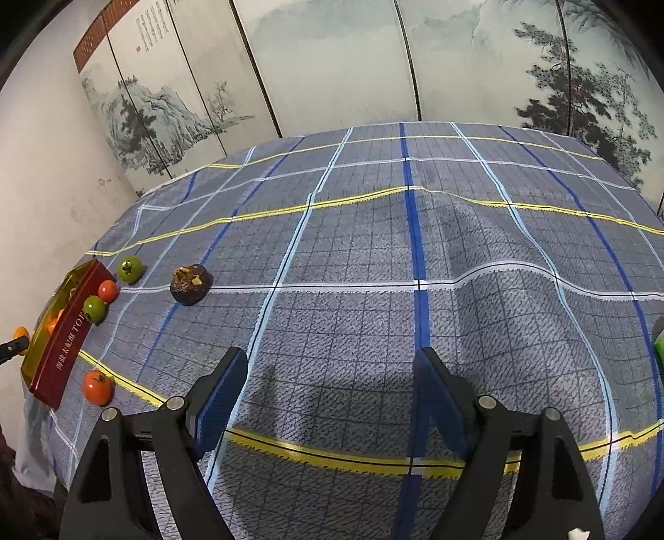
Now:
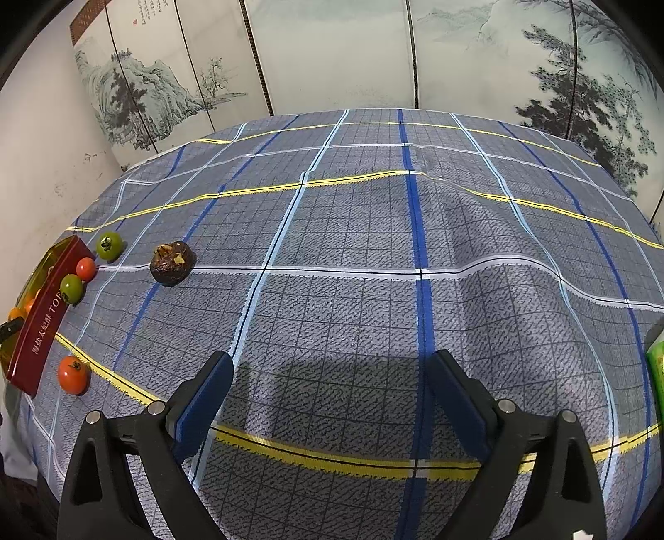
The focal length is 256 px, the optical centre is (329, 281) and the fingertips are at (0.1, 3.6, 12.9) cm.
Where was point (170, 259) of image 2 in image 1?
[188, 281]
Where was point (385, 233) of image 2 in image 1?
[386, 248]
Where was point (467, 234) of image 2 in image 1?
[462, 245]
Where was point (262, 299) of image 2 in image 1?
[273, 315]
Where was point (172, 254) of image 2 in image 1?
[190, 276]
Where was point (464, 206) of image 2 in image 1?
[460, 218]
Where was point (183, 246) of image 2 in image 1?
[200, 268]
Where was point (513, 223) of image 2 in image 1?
[508, 229]
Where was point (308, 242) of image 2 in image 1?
[315, 261]
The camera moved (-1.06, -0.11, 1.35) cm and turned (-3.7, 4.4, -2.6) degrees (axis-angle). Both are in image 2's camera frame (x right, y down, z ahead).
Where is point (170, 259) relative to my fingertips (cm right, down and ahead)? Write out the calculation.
Same point in image 1: (188, 281)
Lens distortion: too large to triangulate
Estimated depth ≈ 17.2 cm
Right of the camera ≈ -12.5 cm
Down from the camera ≈ -1.8 cm
From the fingertips = (right, down, depth) - fingertips = (-12.5, -1.8, 17.2) - (0.1, 3.6, 12.9) = (-12.6, -5.4, 4.3) cm
Between the fingers? no
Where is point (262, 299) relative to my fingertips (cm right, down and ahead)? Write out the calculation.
Same point in image 1: (273, 315)
Lens distortion: small
Without the rotation = (273, 315) rotated by (3.7, -4.4, 2.6) degrees = (251, 296)
Shift in x = 251 - 262 = -11 px
Pixels from centre = 251 - 329 = -78 px
Depth = (focal length * move right - pixels from centre * move ahead) / shift = (256 * (-1.06) - (-78) * 1.35) / (-11) = (-271.36 - (-105.3)) / (-11) = -166.06 / (-11) = 15.1 cm
Right of the camera = (x - centre x) * depth / focal length = (262 - 329) * 15.1 / 256 = -4.0 cm
Down from the camera = (y - centre y) * depth / focal length = (299 - 281) * 15.1 / 256 = 1.1 cm
From the fingertips = (right, down, depth) - fingertips = (-4.0, 1.1, 15.1) - (0.1, 3.6, 12.9) = (-4.1, -2.5, 2.2) cm
Between the fingers? no
